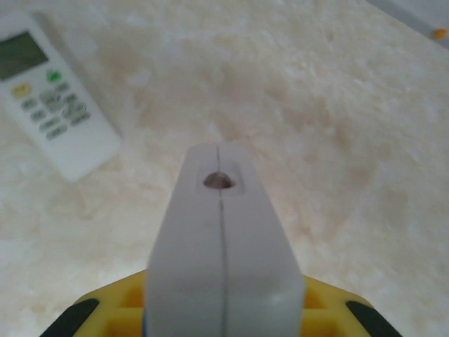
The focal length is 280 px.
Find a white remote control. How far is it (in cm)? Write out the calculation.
Pixel: (47, 100)
Opposite edges: (13, 118), (73, 74)
Apparent size = √((73 − 13)² + (118 − 74)²) = 74 px
Real size ≈ 5.6 cm
Distance from the camera = focal length × real size ÷ apparent size = 280 × 5.6 ÷ 74 = 21.2 cm
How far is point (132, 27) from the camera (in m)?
0.260
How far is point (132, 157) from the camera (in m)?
0.251
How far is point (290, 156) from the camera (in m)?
0.323
